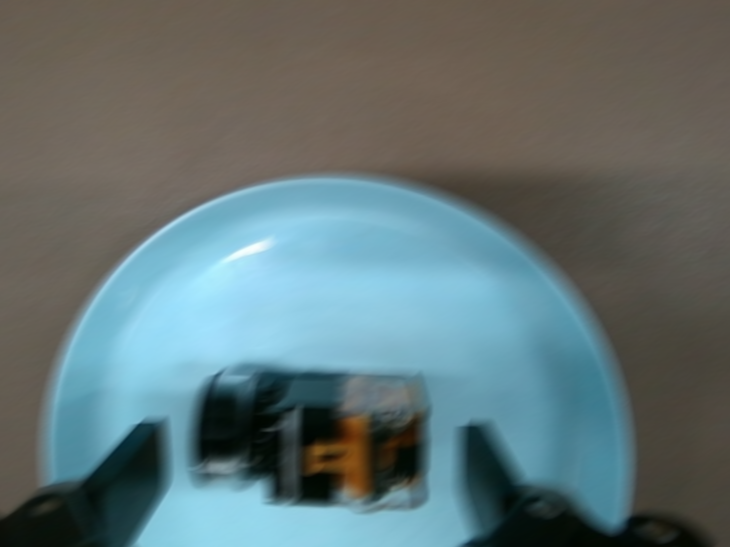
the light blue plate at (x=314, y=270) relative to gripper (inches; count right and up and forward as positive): 0.0, 2.3, 0.2
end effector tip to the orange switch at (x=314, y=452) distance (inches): 1.0
